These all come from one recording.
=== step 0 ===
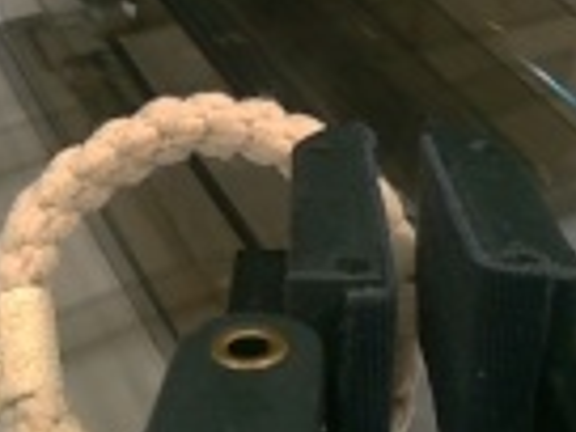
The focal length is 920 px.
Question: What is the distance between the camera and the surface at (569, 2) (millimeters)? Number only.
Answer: 254

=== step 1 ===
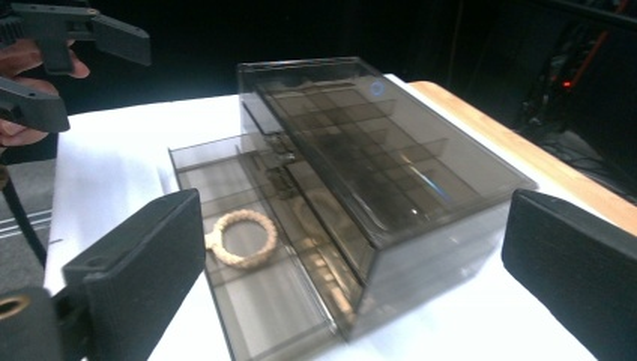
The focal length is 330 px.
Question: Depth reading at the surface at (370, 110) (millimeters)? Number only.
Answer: 311

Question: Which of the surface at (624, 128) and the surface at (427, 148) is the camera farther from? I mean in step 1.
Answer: surface at (624, 128)

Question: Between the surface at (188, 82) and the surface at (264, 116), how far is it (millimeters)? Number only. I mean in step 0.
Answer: 92

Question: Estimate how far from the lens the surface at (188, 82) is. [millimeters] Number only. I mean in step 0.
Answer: 192

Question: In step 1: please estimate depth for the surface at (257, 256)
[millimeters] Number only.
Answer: 263

